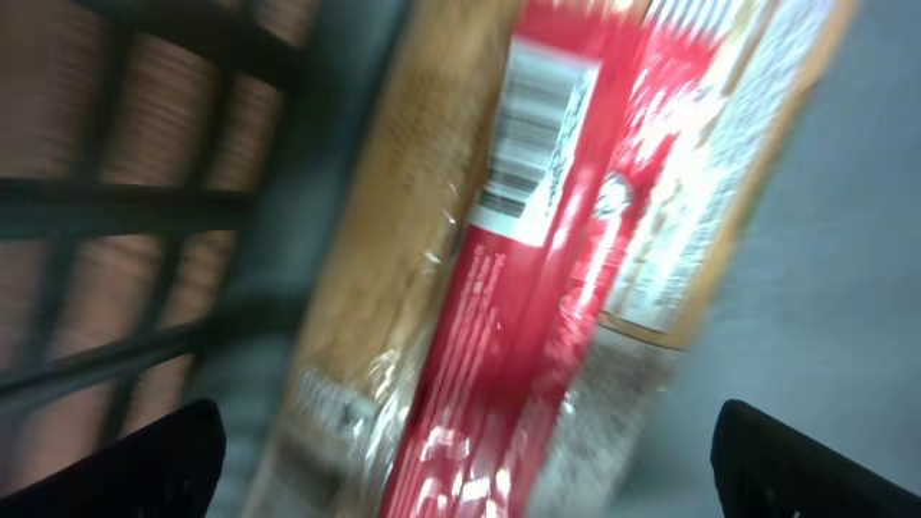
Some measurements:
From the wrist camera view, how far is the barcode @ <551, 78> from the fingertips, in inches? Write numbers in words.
three inches
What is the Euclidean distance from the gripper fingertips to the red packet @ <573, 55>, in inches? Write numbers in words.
three inches
